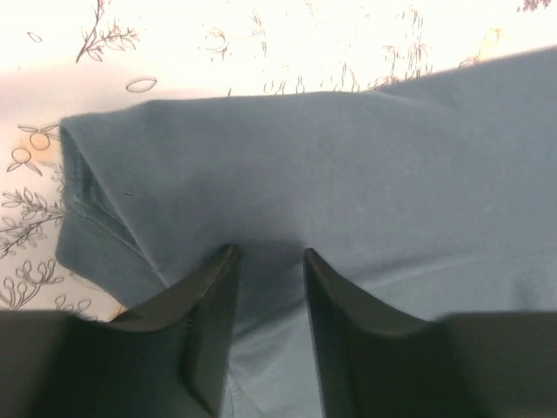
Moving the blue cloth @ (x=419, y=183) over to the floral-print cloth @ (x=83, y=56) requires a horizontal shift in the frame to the left.
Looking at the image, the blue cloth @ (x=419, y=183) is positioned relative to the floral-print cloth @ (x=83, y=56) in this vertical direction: down.
